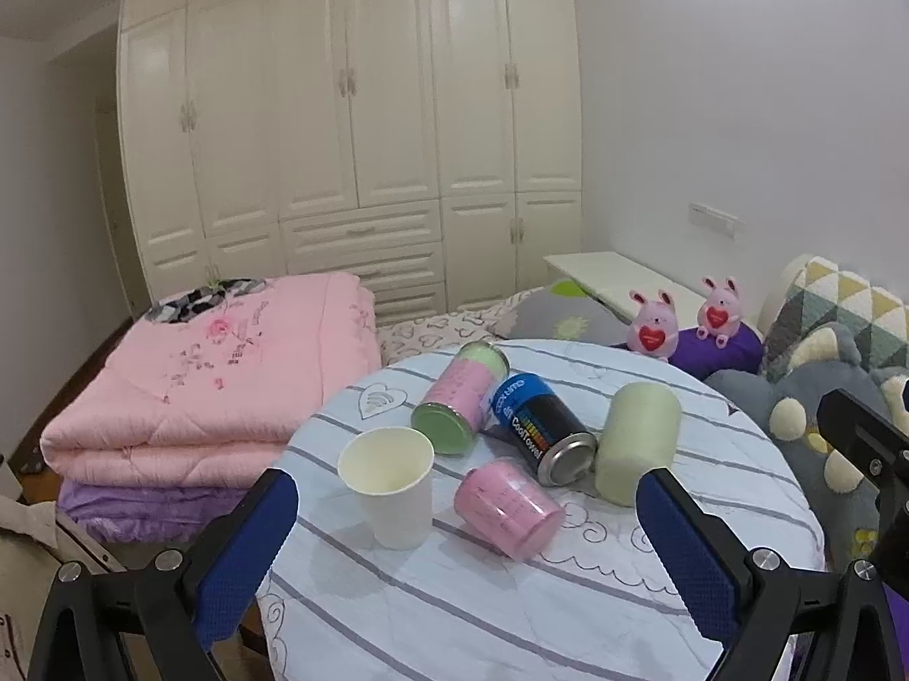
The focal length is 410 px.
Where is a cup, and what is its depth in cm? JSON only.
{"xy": [385, 464], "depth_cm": 31.8}
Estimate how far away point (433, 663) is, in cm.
21.7
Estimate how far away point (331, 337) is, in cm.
108.2
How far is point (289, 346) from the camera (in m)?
1.004
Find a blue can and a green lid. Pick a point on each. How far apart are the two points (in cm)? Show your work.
Blue can: at (557, 446), depth ≈ 33.9 cm
Green lid: at (445, 428), depth ≈ 39.2 cm
Offset in the image plane ≈ 9.7 cm
Depth offset = 39.2 - 33.9 = 5.3 cm
Straight-line distance = √(offset in the image plane² + depth offset²) = √(9.7² + 5.3²) = 11.1 cm
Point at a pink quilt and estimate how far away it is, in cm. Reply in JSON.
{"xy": [196, 404], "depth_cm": 75.7}
